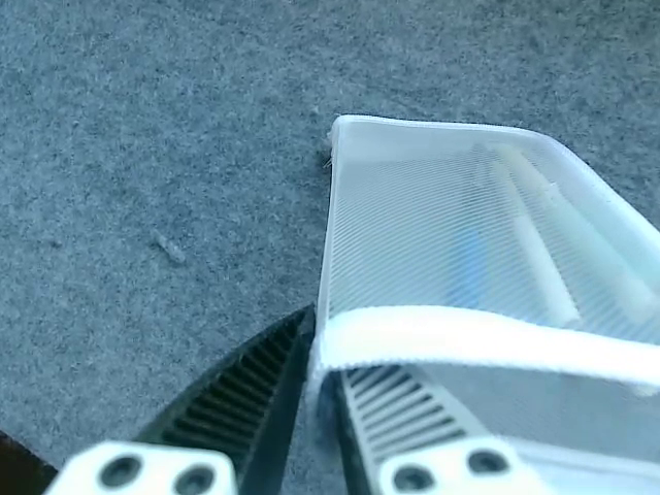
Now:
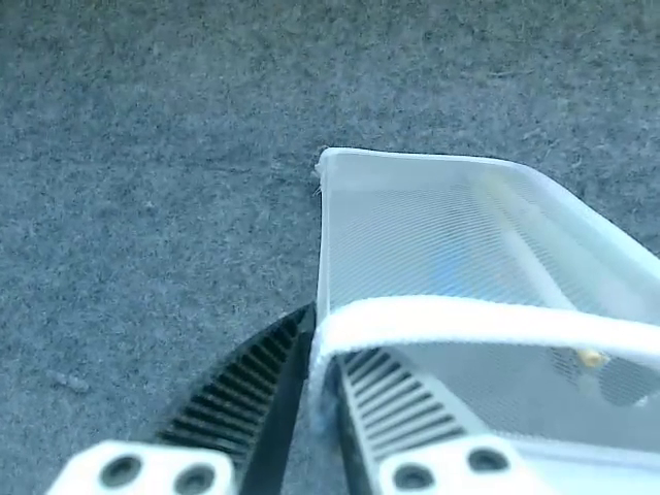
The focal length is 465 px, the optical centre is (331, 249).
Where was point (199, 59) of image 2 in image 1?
out of view
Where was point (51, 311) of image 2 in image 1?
[182, 175]
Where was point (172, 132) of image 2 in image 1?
[371, 50]
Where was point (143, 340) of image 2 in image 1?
[258, 240]
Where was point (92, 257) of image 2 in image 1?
[242, 140]
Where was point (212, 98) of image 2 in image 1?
[426, 32]
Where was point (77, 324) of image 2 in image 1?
[202, 197]
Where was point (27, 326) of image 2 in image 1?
[153, 179]
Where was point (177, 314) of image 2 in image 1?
[302, 229]
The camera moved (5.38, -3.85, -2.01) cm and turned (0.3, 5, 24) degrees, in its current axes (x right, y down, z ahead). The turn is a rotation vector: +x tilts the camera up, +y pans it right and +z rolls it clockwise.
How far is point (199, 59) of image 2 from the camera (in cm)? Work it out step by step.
Same point in image 1: out of view, so can't triangulate
Estimated depth ≈ 31.5 cm
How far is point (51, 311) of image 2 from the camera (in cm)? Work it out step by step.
Same point in image 1: (182, 175)
Lens distortion: small
With the camera's turn undone = (182, 175) rotated by (-0.3, -5, -24) degrees = (119, 253)
Shift in x = 119 − 51 = 68 px
Pixels from centre = 119 − 331 = -212 px
Depth = (focal length × move right − pixels from centre × move ahead) ÷ shift = (465 × 5.38 − (-212) × (-2.01)) ÷ 68 = (2501.7 − 426.12) ÷ 68 = 2075.58 ÷ 68 = 30.5 cm
